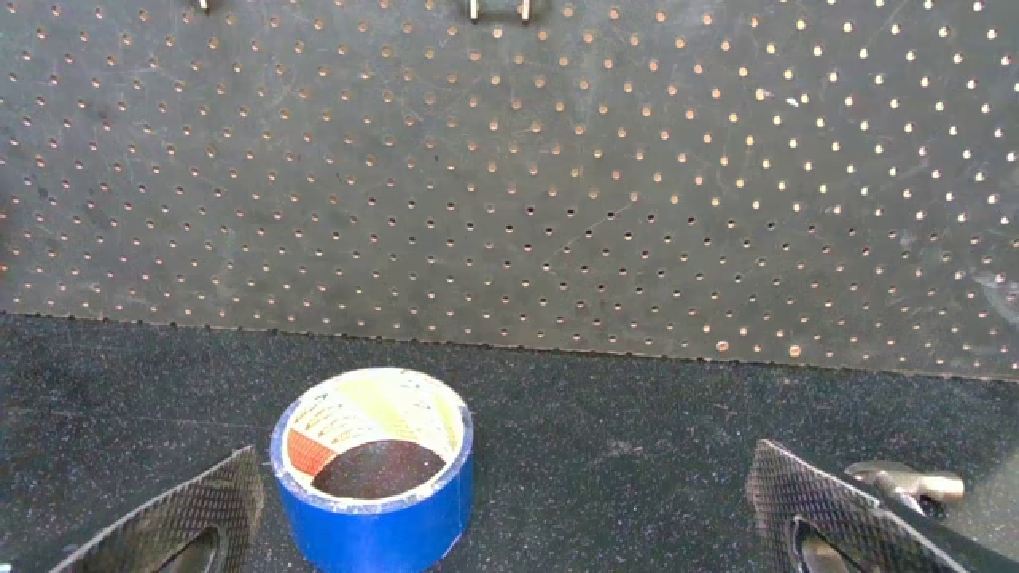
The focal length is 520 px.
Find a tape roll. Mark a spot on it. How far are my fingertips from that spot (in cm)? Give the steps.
Where the fingertips would meet: pixel (508, 451), depth ≈ 9.9 cm
Tape roll: pixel (376, 406), depth ≈ 28.5 cm
Ahead = object depth - fingertip depth = 28.5 - 9.9 = 18.6 cm
Right of the fingertips ≈ -7.2 cm
Down from the fingertips ≈ 3.2 cm
Straight-line distance = sqrt(ahead^2 + right^2 + down^2) = sqrt(18.6^2 + (-7.2)^2 + 3.2^2) = 20.2 cm
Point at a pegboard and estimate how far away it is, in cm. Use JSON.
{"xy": [691, 177], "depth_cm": 32.3}
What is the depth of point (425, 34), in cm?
29.7
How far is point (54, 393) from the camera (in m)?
0.322
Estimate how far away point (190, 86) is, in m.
0.316
